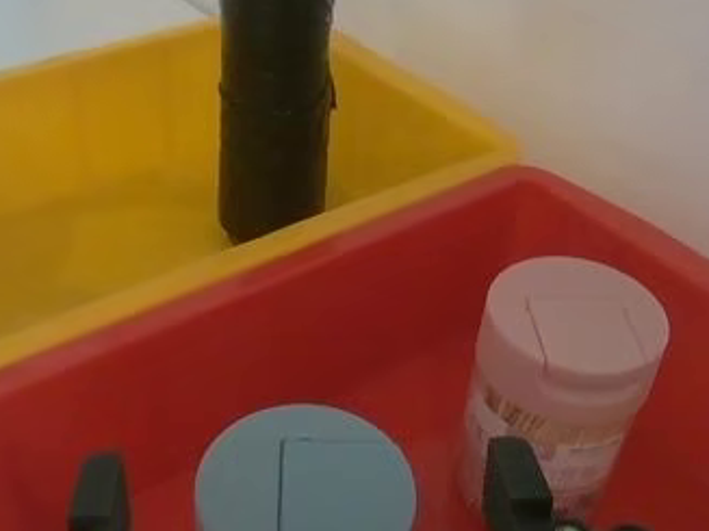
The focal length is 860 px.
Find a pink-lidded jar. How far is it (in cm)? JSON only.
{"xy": [573, 332], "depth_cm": 22.8}
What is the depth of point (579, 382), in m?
0.219
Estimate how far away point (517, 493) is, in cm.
15.9
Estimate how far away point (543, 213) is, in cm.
30.6
